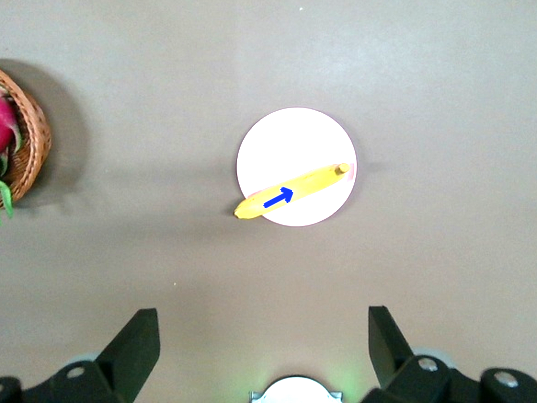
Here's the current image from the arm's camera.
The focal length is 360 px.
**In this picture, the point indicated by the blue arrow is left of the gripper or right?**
right

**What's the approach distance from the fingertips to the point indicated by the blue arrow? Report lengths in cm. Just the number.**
40.7

